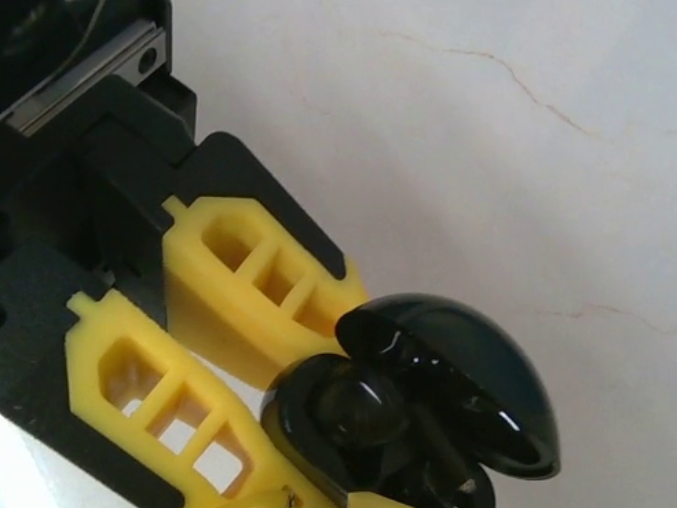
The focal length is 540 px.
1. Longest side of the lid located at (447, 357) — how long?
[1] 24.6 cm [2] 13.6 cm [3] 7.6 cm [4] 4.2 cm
4
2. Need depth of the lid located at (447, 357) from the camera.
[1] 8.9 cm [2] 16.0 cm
1
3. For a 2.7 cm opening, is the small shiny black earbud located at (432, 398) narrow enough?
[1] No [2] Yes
1
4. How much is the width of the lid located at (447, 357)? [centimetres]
1.9 cm
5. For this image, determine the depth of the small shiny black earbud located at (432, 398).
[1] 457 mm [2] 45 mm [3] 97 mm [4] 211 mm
3
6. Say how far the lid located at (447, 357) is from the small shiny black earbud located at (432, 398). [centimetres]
1.2 cm
